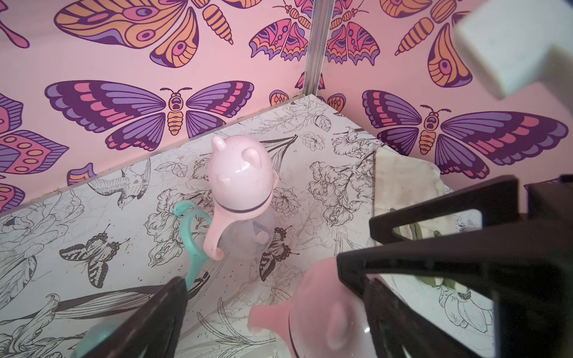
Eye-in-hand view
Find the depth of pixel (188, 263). about 30.1cm
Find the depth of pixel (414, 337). about 6.3cm
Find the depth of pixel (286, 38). about 50.6cm
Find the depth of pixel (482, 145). about 36.6cm
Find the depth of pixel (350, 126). about 52.7cm
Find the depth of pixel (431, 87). about 39.4cm
